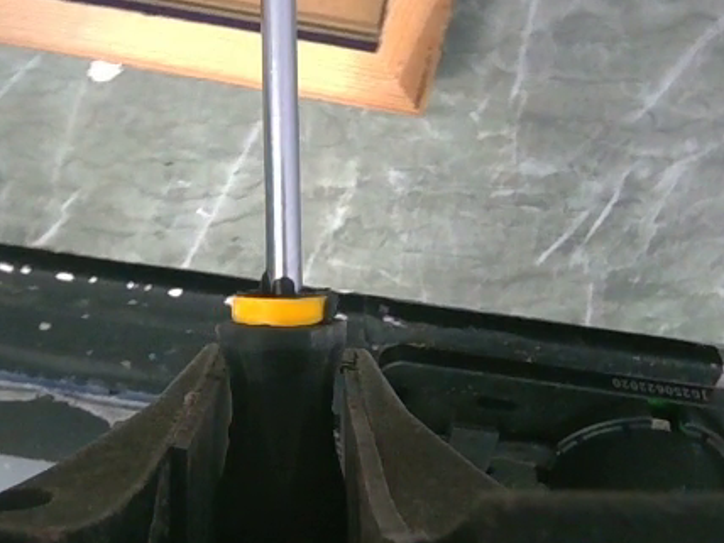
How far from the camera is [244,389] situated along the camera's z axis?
117mm

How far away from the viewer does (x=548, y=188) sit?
223 mm

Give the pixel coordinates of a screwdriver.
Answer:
[278, 65]

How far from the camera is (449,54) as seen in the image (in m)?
0.198

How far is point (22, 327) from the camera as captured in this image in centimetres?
27.7

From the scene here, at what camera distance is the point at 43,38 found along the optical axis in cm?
18.1

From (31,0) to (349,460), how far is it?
143 mm

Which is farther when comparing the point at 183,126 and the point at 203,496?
the point at 183,126

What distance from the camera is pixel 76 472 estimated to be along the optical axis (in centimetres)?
8.0

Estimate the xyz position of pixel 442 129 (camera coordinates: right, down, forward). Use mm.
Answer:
(23, -41, 212)

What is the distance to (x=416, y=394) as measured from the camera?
27.1 cm

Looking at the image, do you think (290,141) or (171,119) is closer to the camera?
(290,141)

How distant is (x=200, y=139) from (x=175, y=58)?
4.0 centimetres

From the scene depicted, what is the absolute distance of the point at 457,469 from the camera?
3.32 inches

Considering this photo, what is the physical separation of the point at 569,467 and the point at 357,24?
173 millimetres

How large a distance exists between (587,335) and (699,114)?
8.7cm

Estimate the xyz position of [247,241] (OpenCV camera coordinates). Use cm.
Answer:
(-3.8, -1.0, 24.3)

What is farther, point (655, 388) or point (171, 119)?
point (655, 388)
